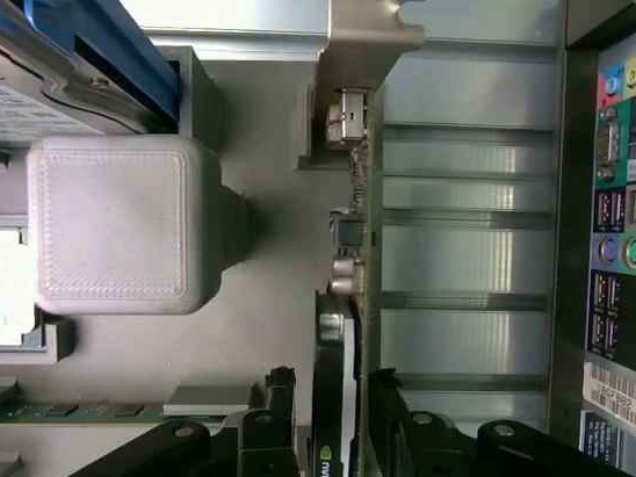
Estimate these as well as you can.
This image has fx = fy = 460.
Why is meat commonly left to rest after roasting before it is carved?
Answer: Resting allows the meat to retain more of its juices when it is carved.
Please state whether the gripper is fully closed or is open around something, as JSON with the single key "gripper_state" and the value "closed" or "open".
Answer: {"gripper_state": "open"}
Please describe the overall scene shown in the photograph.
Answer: The photograph looks down into a grey metal computer case, with rear-panel ports and a barcode label along the right side. A black robotic gripper enters from the bottom edge, and a light grey block with rounded corners appears on the left. Blue parts are visible in the upper left corner, and a row of metal slots runs down the right of centre.
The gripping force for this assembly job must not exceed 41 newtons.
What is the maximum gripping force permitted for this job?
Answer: The maximum permitted gripping force is 41 newtons.
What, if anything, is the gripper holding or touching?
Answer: The gripper is holding a graphics card between its black fingers.
Distance of the surface at (623, 390) relative to the surface at (475, 81) in cm?
Answer: 14.8
How long would a straight line from the gpu at pixel (348, 241) to the silver metal bracket at pixel (368, 28) be in cm?
Answer: 6.5
